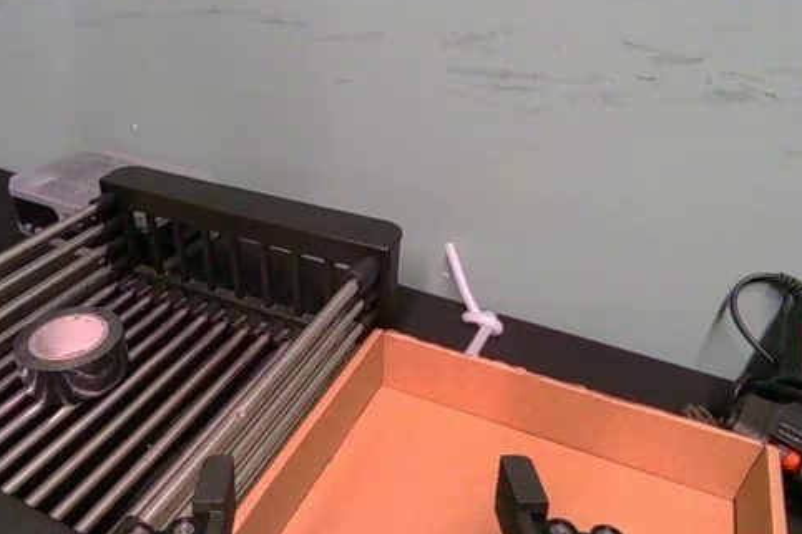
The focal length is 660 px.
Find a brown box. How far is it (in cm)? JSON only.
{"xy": [371, 514], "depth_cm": 31.4}
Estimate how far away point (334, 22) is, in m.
0.42
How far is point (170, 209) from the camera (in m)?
0.42
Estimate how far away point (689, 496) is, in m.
0.32
